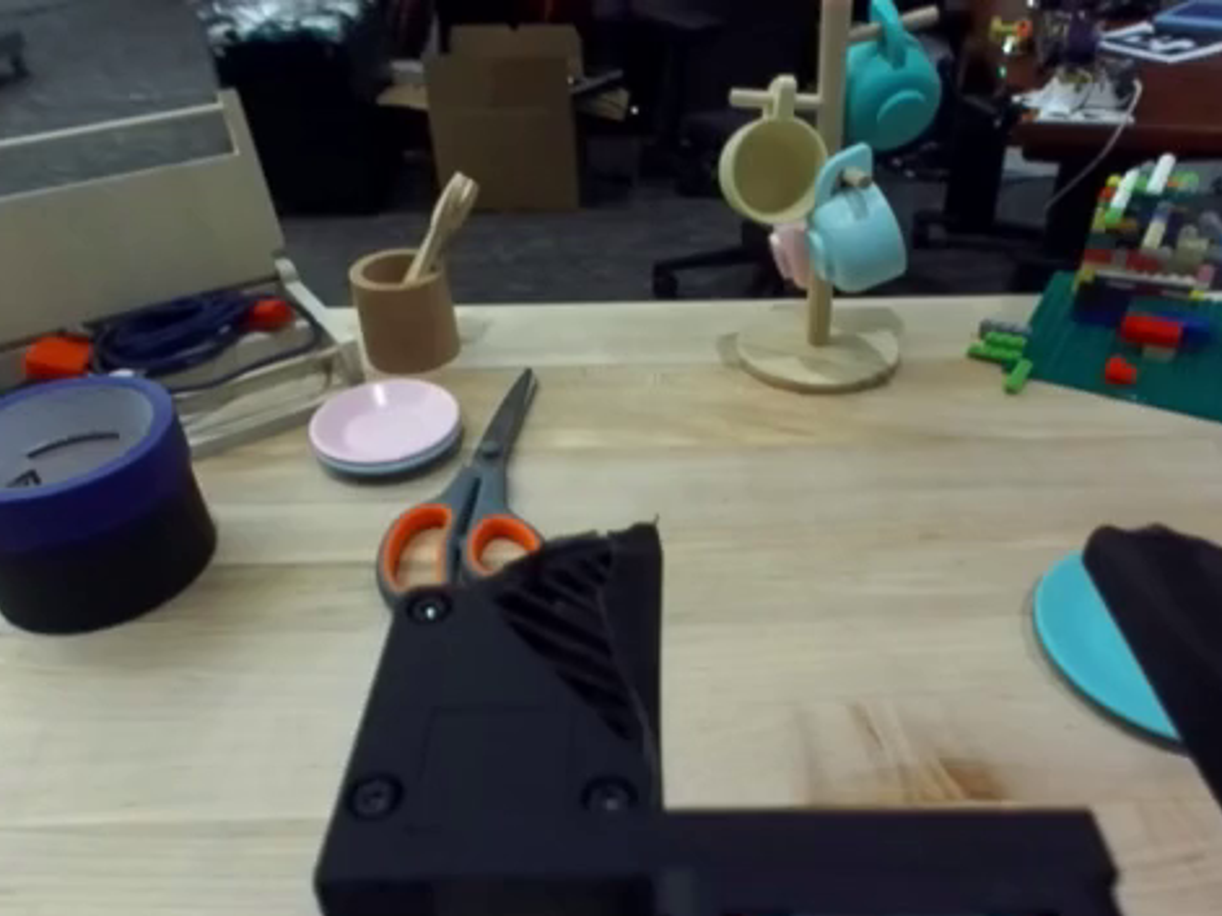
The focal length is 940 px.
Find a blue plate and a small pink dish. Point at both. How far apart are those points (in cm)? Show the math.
Blue plate: pixel (1080, 639), depth: about 39.3 cm
Small pink dish: pixel (390, 419), depth: about 52.9 cm
Difference across the image: about 34.1 cm
Depth difference = 52.9 - 39.3 = 13.6 cm
Distance = sqrt(difference across the image^2 + depth difference^2) = sqrt(34.1^2 + 13.6^2) = 36.7 cm
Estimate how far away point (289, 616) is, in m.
0.42
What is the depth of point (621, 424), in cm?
54.1
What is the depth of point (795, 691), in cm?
38.1
